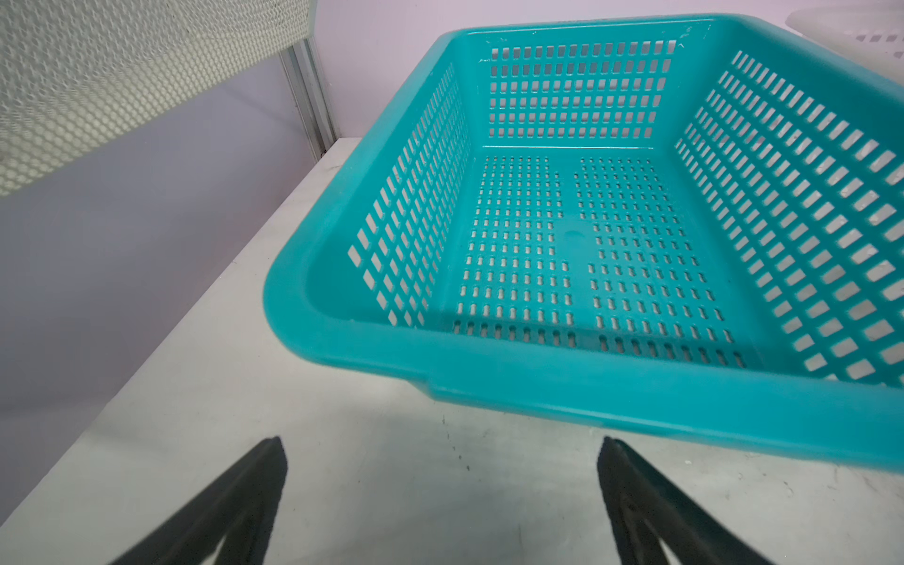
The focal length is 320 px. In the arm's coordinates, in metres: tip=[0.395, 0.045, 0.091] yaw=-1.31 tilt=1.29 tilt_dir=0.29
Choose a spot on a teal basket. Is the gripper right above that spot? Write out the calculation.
Teal basket: at (586, 391)
Going straight down, the gripper lands at: (456, 525)
Error right in the image ~ 0.037 m
Error up in the image ~ 0.003 m
Image right, in the arm's axes = (cos(yaw), sin(yaw)) = (cos(-1.31), sin(-1.31)) = (0.258, -0.966)
Image up, in the arm's axes = (-sin(yaw), cos(yaw)) = (0.966, 0.258)
Move = error right * image right + error up * image up = 0.037 * (0.258, -0.966) + 0.003 * (0.966, 0.258) = (0.012, -0.035) m
Goal = tip + move = (0.395, 0.045) + (0.012, -0.035) = (0.407, 0.010) m
Length of the move = sqrt(0.012**2 + (-0.035)**2) = 0.037 m
Lined up (within 0.02 m)? 0.037 >= 0.02, so no
